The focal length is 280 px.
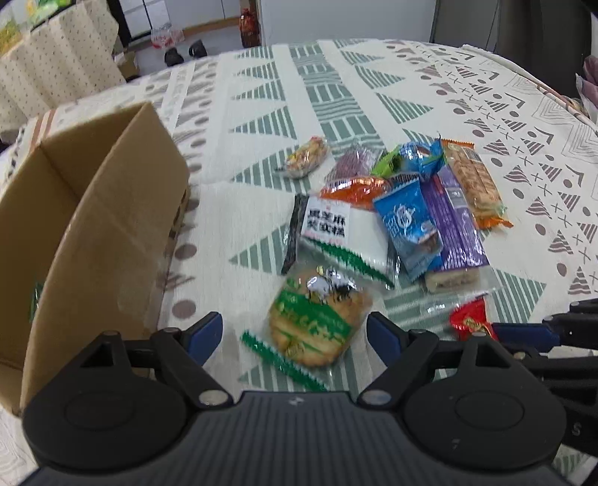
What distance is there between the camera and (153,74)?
1.335ft

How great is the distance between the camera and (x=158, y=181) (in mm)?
165

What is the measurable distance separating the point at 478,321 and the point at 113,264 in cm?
21.8

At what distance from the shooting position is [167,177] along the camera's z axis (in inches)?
6.91

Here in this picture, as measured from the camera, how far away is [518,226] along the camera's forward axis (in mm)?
196

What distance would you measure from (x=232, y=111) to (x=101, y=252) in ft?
0.833

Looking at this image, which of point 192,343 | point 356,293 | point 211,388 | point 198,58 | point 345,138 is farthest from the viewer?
point 198,58

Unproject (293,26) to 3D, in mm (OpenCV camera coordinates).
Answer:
(-6, -1150, 1098)

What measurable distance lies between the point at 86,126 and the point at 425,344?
0.261 meters

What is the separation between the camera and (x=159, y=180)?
0.167 metres

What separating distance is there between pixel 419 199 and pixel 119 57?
2.203 metres

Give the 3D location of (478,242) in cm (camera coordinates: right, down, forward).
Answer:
(12.3, -0.5, 15.7)

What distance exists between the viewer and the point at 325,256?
160 mm

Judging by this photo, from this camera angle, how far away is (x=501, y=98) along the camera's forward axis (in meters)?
0.304

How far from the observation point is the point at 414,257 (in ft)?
0.529

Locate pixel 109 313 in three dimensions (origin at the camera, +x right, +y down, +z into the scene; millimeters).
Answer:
(-95, 33, 117)

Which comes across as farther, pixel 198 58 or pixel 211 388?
pixel 198 58

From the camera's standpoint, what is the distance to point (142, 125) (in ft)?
0.474

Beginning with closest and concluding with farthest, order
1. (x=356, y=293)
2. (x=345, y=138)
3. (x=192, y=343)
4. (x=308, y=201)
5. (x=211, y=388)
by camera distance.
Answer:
(x=211, y=388), (x=192, y=343), (x=356, y=293), (x=308, y=201), (x=345, y=138)

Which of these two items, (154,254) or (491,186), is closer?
(154,254)

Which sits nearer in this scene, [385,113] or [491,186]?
[491,186]

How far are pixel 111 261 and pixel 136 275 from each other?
2.4 cm

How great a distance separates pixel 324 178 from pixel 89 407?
0.743ft
